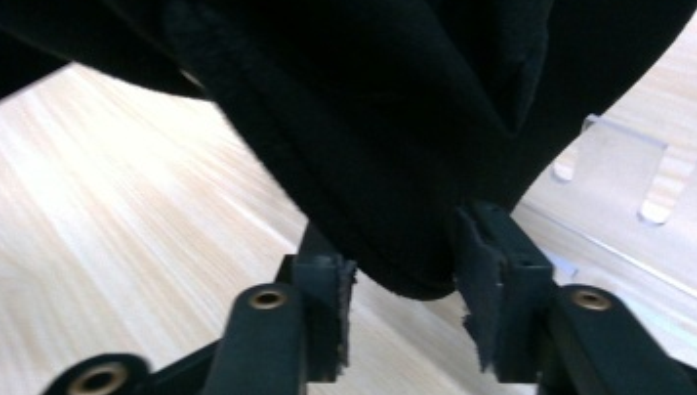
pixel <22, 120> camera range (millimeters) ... 349
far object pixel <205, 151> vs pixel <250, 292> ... pixel <205, 151>
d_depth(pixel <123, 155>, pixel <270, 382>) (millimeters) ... 246
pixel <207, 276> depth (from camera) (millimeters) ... 225
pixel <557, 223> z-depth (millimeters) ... 206
